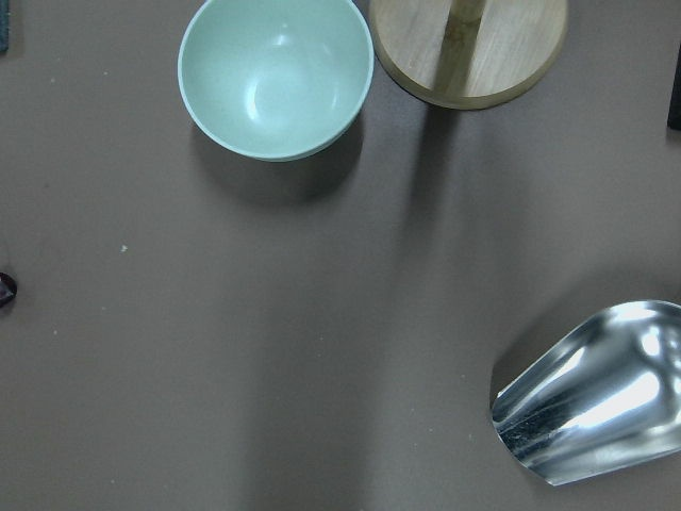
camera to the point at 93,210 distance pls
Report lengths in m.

0.390 m

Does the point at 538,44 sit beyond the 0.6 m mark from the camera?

nope

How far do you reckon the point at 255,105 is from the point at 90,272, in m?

0.183 m

